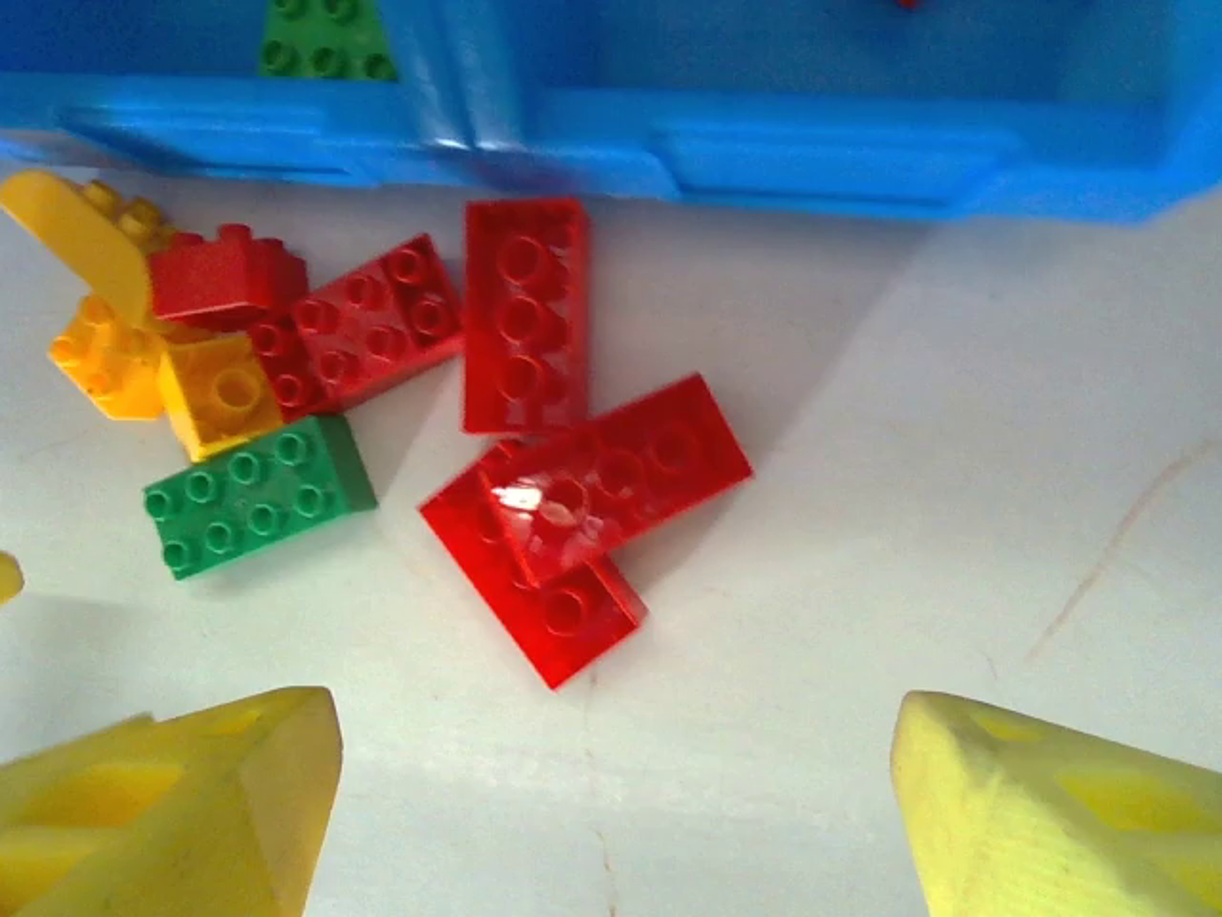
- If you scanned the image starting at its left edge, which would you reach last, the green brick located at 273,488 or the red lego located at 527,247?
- the red lego
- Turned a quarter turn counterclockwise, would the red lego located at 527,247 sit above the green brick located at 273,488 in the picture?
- yes
